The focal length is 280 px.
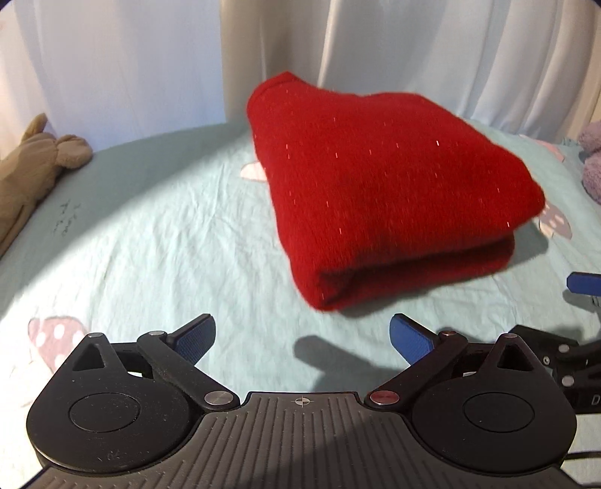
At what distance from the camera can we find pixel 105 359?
0.067 metres

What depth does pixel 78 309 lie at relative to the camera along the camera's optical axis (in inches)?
8.27

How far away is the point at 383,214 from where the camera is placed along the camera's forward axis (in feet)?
0.526

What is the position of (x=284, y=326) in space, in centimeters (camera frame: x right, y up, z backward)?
(-1.1, -6.0, -20.5)

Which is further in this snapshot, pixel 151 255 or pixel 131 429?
pixel 151 255

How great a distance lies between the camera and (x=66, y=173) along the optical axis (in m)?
0.365

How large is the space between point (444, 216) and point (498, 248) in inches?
3.91

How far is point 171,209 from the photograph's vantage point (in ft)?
0.959

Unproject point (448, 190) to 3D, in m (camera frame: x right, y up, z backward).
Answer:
(0.099, 0.037, -0.166)

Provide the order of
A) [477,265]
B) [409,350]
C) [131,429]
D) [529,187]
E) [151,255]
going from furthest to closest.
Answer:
[151,255]
[477,265]
[529,187]
[409,350]
[131,429]

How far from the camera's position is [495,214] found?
0.548 ft

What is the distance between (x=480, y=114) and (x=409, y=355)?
23.54 inches

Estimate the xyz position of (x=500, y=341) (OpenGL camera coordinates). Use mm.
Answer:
(69, -33, -75)

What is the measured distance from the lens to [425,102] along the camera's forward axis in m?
0.254

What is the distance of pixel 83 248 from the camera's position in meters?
0.261

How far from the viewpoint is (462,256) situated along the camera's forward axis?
0.659 feet

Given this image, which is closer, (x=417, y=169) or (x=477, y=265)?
(x=417, y=169)

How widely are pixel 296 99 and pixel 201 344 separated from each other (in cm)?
24.2

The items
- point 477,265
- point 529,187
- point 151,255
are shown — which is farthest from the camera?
point 151,255

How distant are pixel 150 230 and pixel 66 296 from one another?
12.5 centimetres

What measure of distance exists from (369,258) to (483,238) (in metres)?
0.093

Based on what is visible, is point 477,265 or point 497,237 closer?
point 497,237

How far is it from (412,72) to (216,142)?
1.199ft
